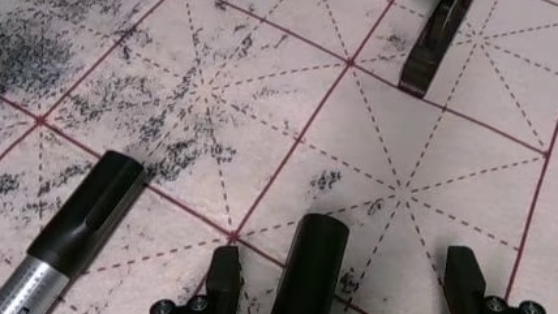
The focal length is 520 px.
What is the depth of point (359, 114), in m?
0.232
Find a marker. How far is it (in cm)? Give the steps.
Pixel: (307, 276)
Edges: (276, 293), (329, 307)
Apparent size = √((329 - 276)² + (307 - 293)²) = 55 px
True size ≈ 1.8 cm
Depth = focal length × true size / apparent size = 520 × 1.8 / 55 = 17.0 cm
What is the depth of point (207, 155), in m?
0.215
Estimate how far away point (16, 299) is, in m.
0.165
